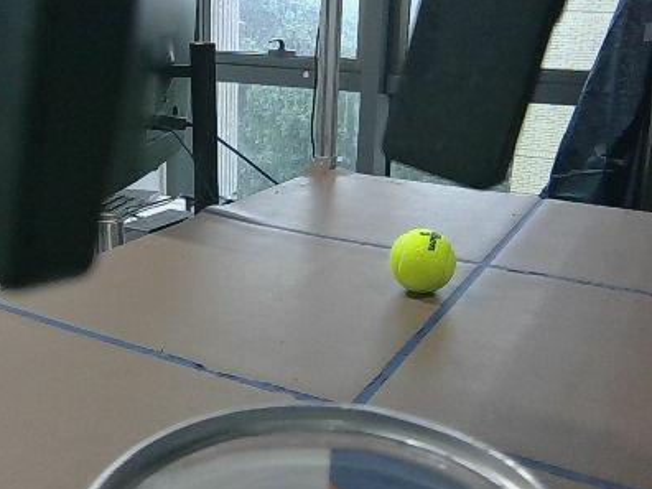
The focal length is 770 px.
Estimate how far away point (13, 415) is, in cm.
54.5
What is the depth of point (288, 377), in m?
0.615
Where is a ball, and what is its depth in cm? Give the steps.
Location: (420, 254)
Edge pixels: (391, 261), (455, 261)
Size in the image = 455 - 391 = 64 px
Physical size ≈ 6.5 cm
Depth = focal length · physical size / size in the image = 770 · 6.5 / 64 = 78.2 cm
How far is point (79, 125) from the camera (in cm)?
10.1
